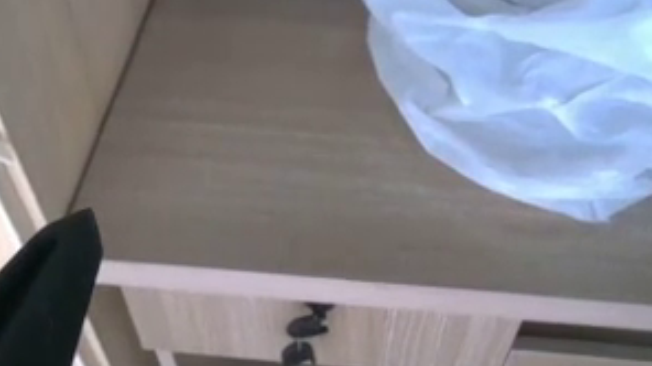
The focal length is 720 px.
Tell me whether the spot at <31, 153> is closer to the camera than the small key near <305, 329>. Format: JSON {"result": true}
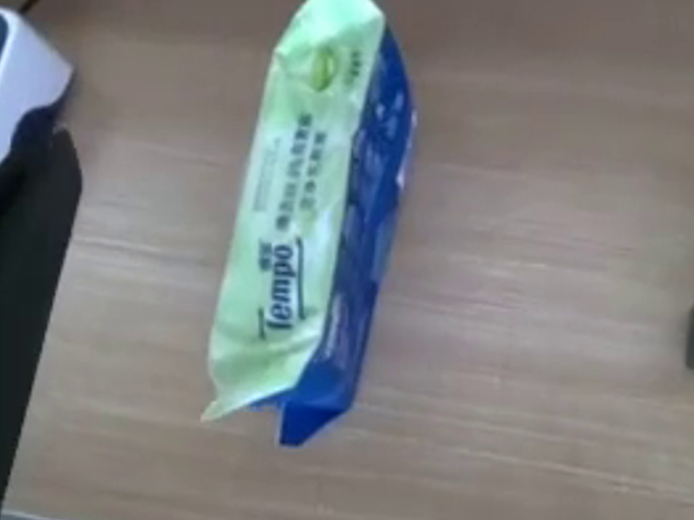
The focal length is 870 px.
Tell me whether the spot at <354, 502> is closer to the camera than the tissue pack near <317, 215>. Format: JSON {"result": false}
